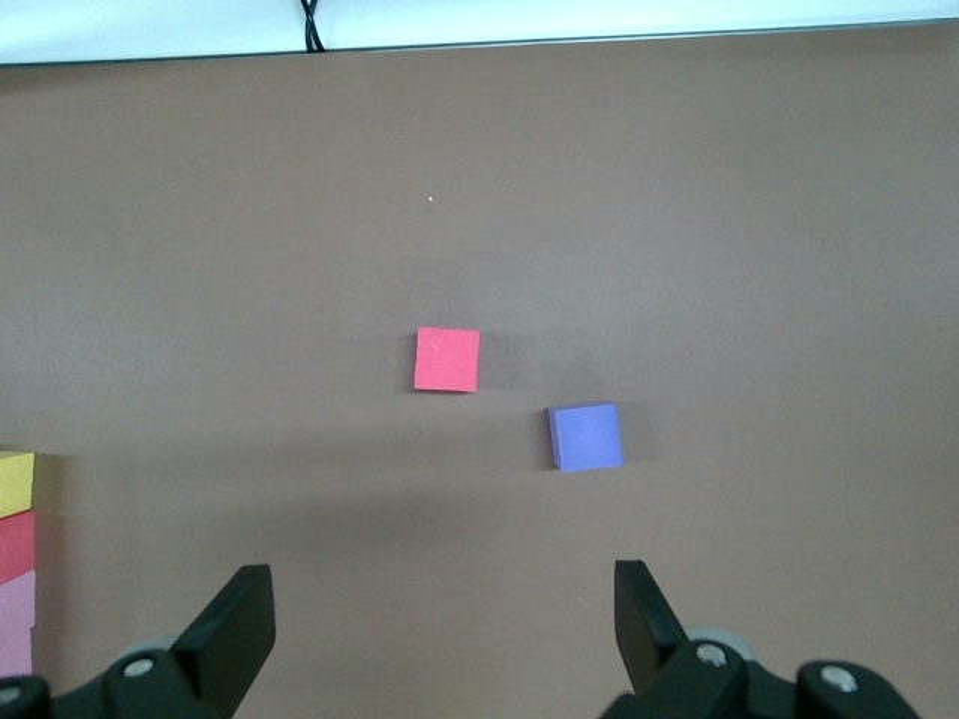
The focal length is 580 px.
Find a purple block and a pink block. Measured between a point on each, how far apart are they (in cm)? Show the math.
Purple block: at (585, 430), depth: about 55.4 cm
Pink block: at (447, 352), depth: about 55.5 cm
Difference in the image plane: about 15.1 cm
Depth difference = 55.5 - 55.4 = 0.1 cm
Total distance = sqrt(difference in the image plane^2 + depth difference^2) = sqrt(15.1^2 + 0.1^2) = 15.1 cm
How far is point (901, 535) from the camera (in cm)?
61.3
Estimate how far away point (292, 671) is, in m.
0.609
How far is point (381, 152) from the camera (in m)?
0.615
